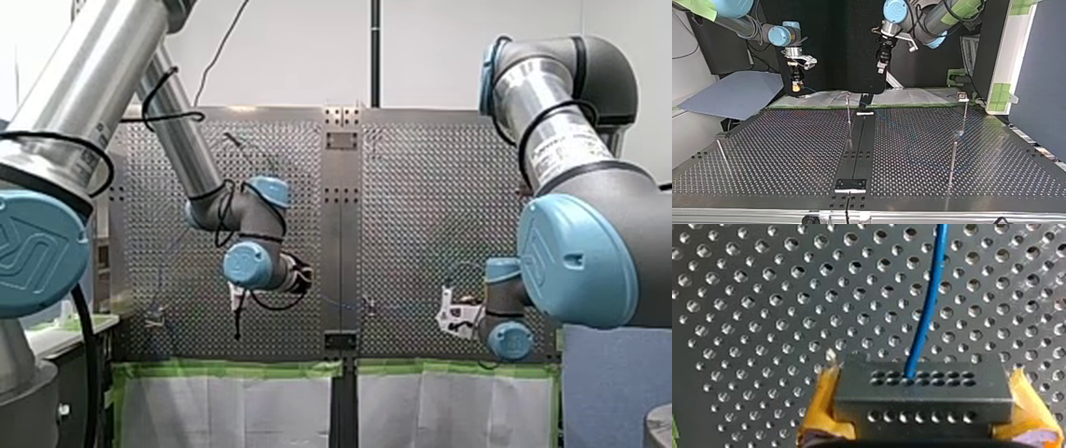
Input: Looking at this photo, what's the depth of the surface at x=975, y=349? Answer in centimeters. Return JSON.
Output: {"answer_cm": 36.4}
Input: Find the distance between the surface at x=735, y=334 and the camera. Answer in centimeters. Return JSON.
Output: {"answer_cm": 37.9}
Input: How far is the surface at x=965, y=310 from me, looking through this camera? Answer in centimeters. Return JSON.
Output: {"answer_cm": 34.9}
